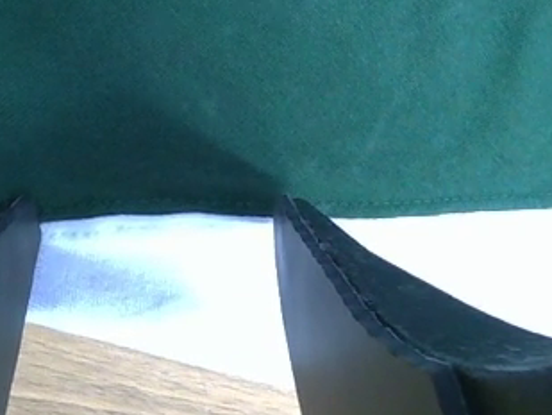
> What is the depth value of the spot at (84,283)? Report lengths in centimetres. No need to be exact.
16 cm.
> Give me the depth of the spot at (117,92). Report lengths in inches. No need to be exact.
5 in.
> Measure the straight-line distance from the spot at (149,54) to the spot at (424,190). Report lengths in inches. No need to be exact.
3 in.
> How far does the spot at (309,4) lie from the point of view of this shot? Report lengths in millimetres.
136 mm.
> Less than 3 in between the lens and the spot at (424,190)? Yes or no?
No.
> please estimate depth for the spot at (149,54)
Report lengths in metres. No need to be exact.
0.13 m.
